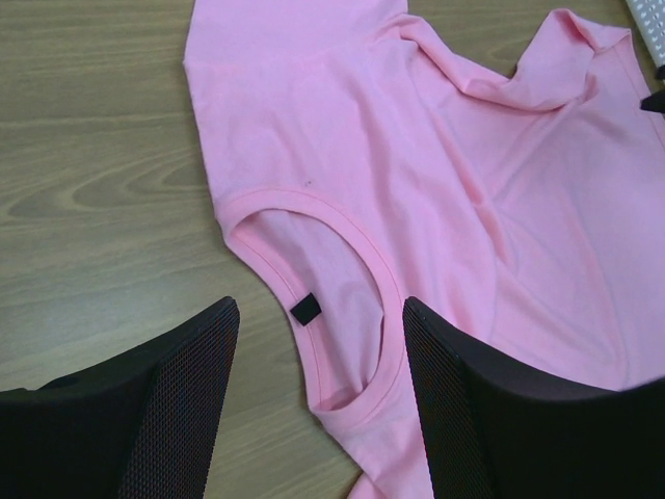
Depth-wise, along the approach, the collar at <353, 234> lies in front of the fingers by 13.3 centimetres.
Relative to my fingers, the collar at <353, 234> is on my right.
